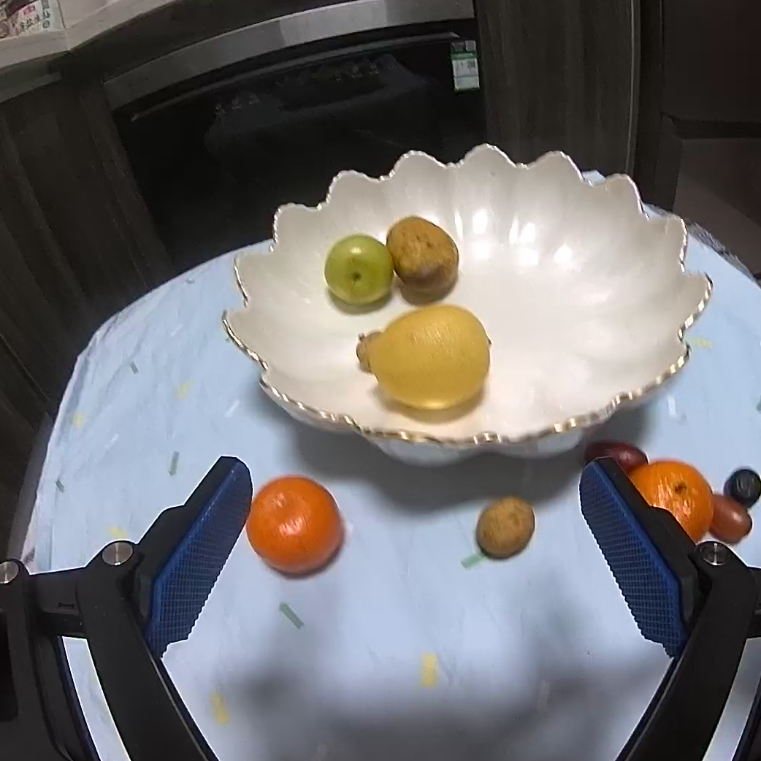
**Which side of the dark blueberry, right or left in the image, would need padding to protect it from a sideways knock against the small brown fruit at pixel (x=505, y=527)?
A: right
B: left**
B: left

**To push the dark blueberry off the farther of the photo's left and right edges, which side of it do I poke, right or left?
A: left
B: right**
B: right

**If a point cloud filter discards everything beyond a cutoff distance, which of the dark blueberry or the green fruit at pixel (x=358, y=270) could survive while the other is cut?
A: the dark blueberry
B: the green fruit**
A: the dark blueberry

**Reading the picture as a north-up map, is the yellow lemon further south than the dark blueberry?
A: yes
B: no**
B: no

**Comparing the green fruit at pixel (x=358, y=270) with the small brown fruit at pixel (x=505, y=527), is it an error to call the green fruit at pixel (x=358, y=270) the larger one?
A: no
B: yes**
A: no

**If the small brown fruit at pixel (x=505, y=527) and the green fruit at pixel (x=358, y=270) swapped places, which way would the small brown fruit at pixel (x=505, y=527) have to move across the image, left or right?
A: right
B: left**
B: left

